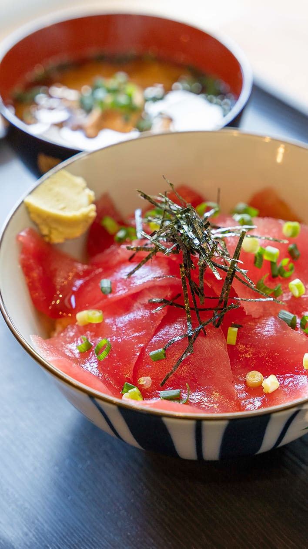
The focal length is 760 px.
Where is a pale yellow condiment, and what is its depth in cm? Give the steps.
Location: (61, 207)
Edges: (48, 242), (74, 175)
Apparent size = sqrt((74 - 48)^2 + (242 - 175)^2) = 72 px
True size ≈ 2.8 cm
Depth = focal length * true size / apparent size = 760 * 2.8 / 72 = 29.6 cm
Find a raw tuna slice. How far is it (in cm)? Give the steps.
Location: (84, 280)
Edges: (25, 274), (179, 282)
Apparent size = sqrt((179 - 25)^2 + (282 - 274)^2) = 154 px
True size ≈ 5.8 cm
Depth = focal length * true size / apparent size = 760 * 5.8 / 154 = 28.6 cm
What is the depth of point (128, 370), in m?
0.257
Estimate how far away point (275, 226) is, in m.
0.297
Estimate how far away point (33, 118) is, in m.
0.423
